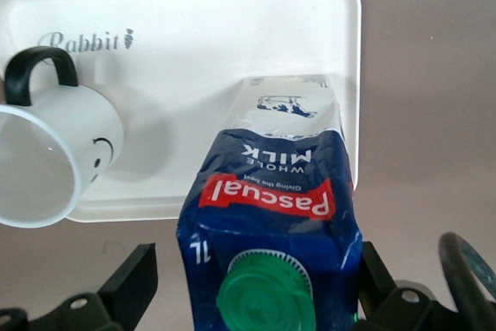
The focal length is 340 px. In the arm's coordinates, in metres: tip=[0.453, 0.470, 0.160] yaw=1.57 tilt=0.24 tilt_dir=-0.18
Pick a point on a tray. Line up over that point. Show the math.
Tray: pixel (168, 45)
Spot straight below the gripper: (271, 131)
Offset right in the image ≈ -0.085 m
Offset up in the image ≈ 0.079 m
Image right, in the arm's axes = (cos(yaw), sin(yaw)) = (cos(1.57), sin(1.57)) = (0.001, 1.000)
Image up, in the arm's axes = (-sin(yaw), cos(yaw)) = (-1.000, 0.001)
Move = offset right × image right + offset up × image up = -0.085 × (0.001, 1.000) + 0.079 × (-1.000, 0.001) = (-0.079, -0.085) m
New position = tip + move = (0.453, 0.470) + (-0.079, -0.085) = (0.374, 0.385) m
Distance to move = √((-0.079)² + (-0.085)²) = 0.116 m
Lined up before moving (within 0.02 m)? 0.116 ≥ 0.02, so no
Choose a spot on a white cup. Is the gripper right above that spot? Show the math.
White cup: pixel (61, 133)
Spot straight below the gripper: (271, 131)
Offset right in the image ≈ -0.132 m
Offset up in the image ≈ 0.033 m
Image right, in the arm's axes = (cos(yaw), sin(yaw)) = (cos(1.57), sin(1.57)) = (0.001, 1.000)
Image up, in the arm's axes = (-sin(yaw), cos(yaw)) = (-1.000, 0.001)
Move = offset right × image right + offset up × image up = -0.132 × (0.001, 1.000) + 0.033 × (-1.000, 0.001) = (-0.033, -0.132) m
New position = tip + move = (0.453, 0.470) + (-0.033, -0.132) = (0.420, 0.338) m
Distance to move = √((-0.033)² + (-0.132)²) = 0.136 m
Lined up (within 0.02 m)? 0.136 ≥ 0.02, so no
